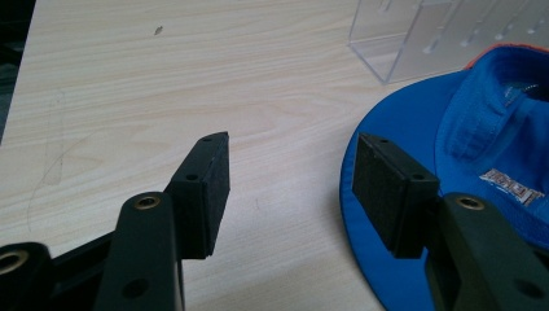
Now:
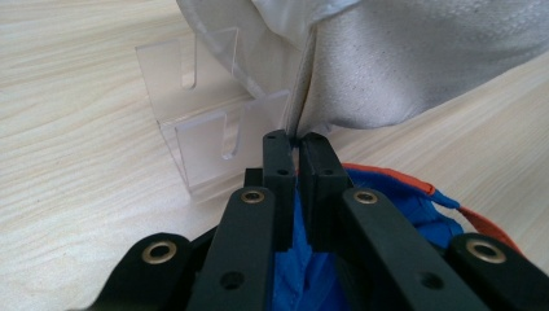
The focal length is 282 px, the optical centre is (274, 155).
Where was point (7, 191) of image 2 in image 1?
[255, 61]
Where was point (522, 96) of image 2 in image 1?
out of view
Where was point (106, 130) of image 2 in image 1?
[309, 38]
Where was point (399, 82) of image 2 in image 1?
out of view
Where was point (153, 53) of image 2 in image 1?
out of view
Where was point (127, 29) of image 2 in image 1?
out of view
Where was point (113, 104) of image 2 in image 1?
[310, 25]
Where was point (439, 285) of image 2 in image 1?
on the gripper
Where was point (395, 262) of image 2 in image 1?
on the gripper
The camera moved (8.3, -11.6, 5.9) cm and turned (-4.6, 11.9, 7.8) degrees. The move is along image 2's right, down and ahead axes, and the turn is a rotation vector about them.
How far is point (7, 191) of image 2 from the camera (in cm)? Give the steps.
In image 1: (255, 61)
Lens distortion: small
With the camera's turn undone = (255, 61) rotated by (4.6, -11.9, -7.8) degrees = (178, 38)
Disparity in x = 178 − 7 = 171 px
Pixels from centre = 178 − 274 = -96 px
Depth = (focal length × move right − pixels from centre × move ahead) ÷ disparity = (282 × 8.3 − (-96) × 5.9) ÷ 171 = (2340.6 − (-566.4)) ÷ 171 = 2907 ÷ 171 = 17.0 cm
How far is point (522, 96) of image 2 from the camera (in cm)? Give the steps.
In image 1: out of view, so can't triangulate
Estimated depth ≈ 30.7 cm
